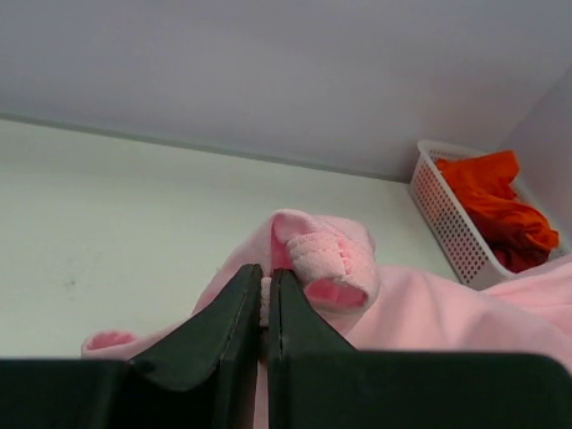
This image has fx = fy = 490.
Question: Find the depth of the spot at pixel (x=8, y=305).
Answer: 20.5 inches

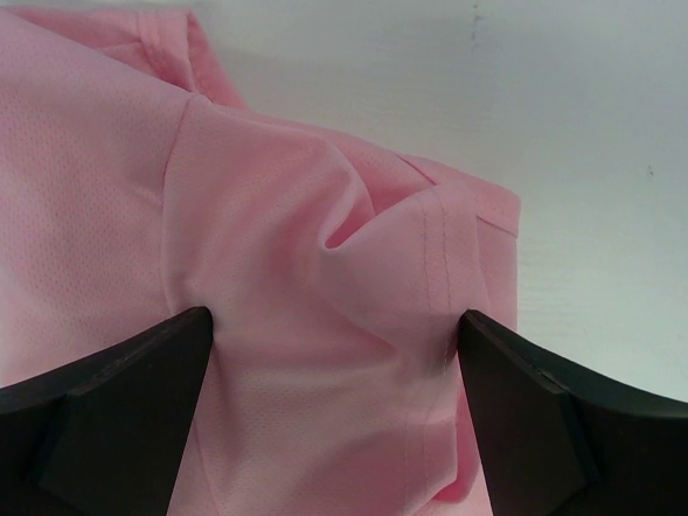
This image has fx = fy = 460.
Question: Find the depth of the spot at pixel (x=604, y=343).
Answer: 7.5 inches

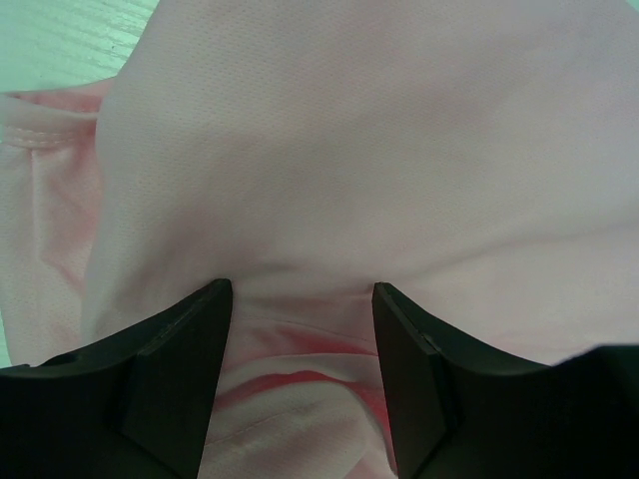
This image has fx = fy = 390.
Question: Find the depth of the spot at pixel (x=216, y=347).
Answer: 5.2 inches

